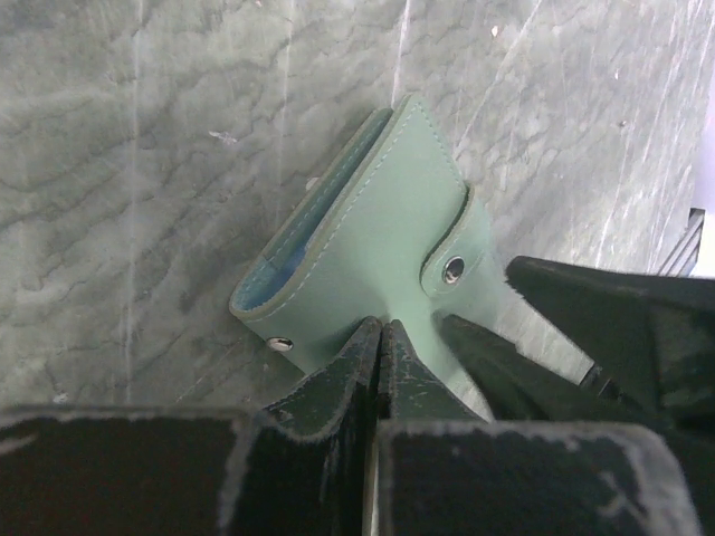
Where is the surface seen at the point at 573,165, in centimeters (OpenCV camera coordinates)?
(11.6, -5.5, 24.9)

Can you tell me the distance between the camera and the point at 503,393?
13.9 centimetres

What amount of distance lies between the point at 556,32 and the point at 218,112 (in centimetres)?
16.8

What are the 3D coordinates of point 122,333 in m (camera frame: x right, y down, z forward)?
(-0.050, 0.014, 0.107)

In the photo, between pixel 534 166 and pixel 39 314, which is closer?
pixel 39 314

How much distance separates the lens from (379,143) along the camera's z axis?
0.433 ft

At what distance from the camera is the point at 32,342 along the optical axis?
9.7 cm

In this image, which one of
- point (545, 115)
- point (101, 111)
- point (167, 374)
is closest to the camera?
point (101, 111)

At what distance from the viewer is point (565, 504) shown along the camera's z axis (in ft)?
0.10

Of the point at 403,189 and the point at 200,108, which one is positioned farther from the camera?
the point at 403,189

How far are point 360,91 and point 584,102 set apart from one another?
6.37 inches

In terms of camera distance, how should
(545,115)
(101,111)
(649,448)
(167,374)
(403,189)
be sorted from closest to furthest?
(649,448) < (101,111) < (167,374) < (403,189) < (545,115)

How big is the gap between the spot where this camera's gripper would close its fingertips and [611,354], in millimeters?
80

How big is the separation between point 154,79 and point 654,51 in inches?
12.84

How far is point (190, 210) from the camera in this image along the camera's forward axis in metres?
0.11

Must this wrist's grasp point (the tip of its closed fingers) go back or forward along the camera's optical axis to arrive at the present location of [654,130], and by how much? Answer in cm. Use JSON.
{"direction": "forward", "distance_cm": 18.8}

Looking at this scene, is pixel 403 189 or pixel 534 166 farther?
pixel 534 166

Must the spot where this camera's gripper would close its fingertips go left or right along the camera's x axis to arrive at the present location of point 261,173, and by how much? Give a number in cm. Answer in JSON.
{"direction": "left", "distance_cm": 3.1}

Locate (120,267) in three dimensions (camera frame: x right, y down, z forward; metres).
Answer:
(-0.049, 0.000, 0.104)

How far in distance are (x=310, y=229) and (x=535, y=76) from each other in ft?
0.44

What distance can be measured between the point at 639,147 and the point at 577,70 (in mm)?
131

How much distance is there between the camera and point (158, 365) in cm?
11.5

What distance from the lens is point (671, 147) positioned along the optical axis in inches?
15.02

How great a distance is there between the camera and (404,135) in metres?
0.13

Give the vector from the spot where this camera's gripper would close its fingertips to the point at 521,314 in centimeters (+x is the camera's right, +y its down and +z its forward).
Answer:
(7.7, 0.6, 9.5)

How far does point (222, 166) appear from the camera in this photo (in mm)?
114
